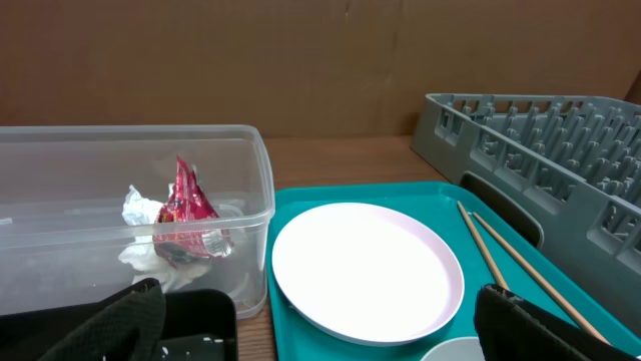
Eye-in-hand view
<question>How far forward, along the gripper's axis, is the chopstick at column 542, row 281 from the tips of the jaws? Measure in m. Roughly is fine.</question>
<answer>Roughly 0.19 m ahead of the tips.</answer>
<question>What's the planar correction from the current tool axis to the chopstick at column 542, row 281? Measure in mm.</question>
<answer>Aligning the claw with the chopstick at column 542, row 281 in gripper coordinates takes 231 mm to the right and 169 mm down.</answer>
